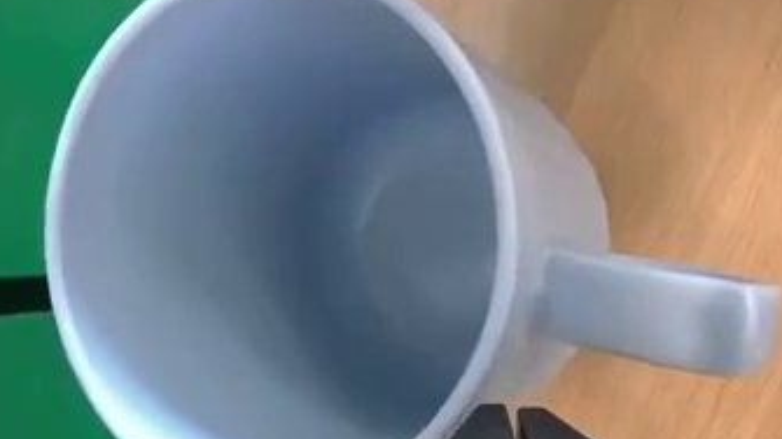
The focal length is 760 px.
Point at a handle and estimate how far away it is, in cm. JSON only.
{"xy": [661, 316], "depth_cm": 9.3}
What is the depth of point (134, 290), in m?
0.132
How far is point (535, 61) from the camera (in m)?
0.188
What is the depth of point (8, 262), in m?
0.327
